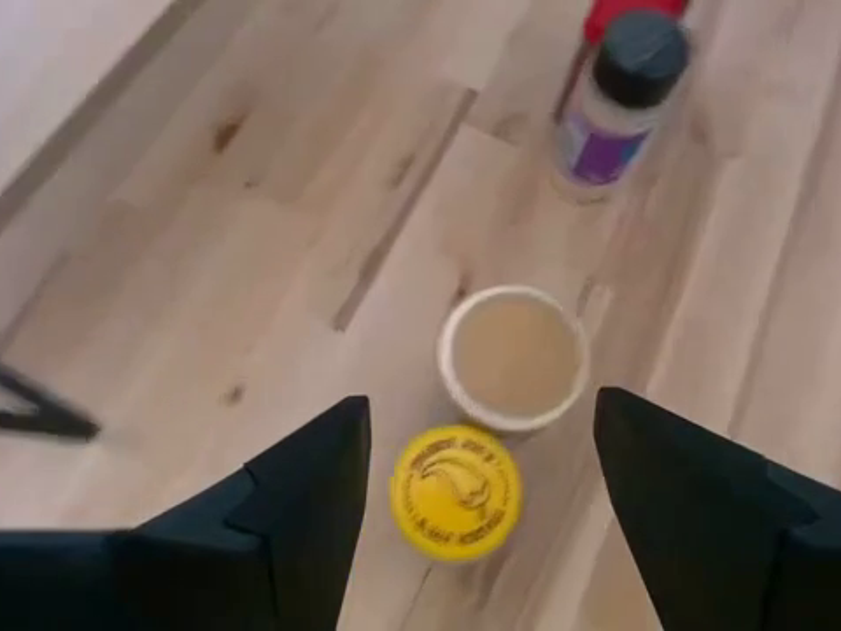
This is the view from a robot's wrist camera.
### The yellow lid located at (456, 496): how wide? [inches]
I'd estimate 1.9 inches.

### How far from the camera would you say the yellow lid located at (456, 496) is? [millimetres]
Depth: 203 millimetres.

